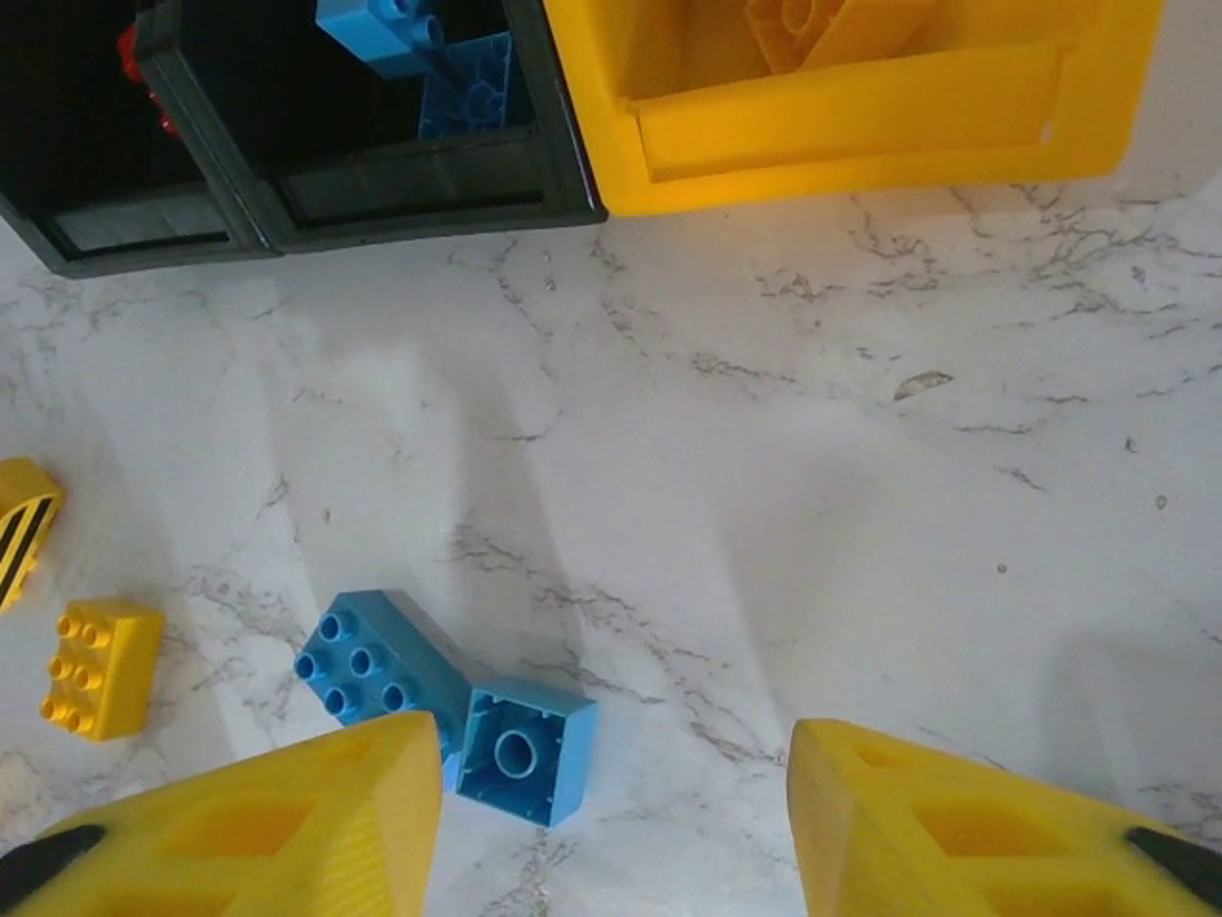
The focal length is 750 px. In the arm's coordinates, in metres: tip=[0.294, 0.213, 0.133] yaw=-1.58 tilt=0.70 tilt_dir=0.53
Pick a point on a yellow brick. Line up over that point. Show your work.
Yellow brick: pixel (100, 665)
Where the gripper would land: (795, 660)
Offset right in the picture ≈ -0.255 m
Offset up in the picture ≈ -0.011 m
Picture right, in the arm's axes = (cos(yaw), sin(yaw)) = (cos(-1.58), sin(-1.58)) = (-0.009, -1.000)
Picture up, in the arm's axes = (-sin(yaw), cos(yaw)) = (1.000, -0.009)
Move = offset right × picture right + offset up × picture up = -0.255 × (-0.009, -1.000) + (-0.011) × (1.000, -0.009) = (-0.009, 0.255) m
Target = tip + move = (0.294, 0.213) + (-0.009, 0.255) = (0.285, 0.468) m
Length of the move = √((-0.009)² + 0.255²) = 0.255 m
Lined up already (within 0.02 m)? 0.255 ≥ 0.02, so no
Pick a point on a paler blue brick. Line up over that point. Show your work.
Paler blue brick: pixel (512, 749)
Where the gripper would land: (795, 660)
Offset right in the picture ≈ -0.076 m
Offset up in the picture ≈ -0.027 m
Picture right, in the arm's axes = (cos(yaw), sin(yaw)) = (cos(-1.58), sin(-1.58)) = (-0.009, -1.000)
Picture up, in the arm's axes = (-sin(yaw), cos(yaw)) = (1.000, -0.009)
Move = offset right × picture right + offset up × picture up = -0.076 × (-0.009, -1.000) + (-0.027) × (1.000, -0.009) = (-0.026, 0.076) m
Target = tip + move = (0.294, 0.213) + (-0.026, 0.076) = (0.268, 0.289) m
Length of the move = √((-0.026)² + 0.076²) = 0.080 m
Lined up already (within 0.02 m)? 0.080 ≥ 0.02, so no
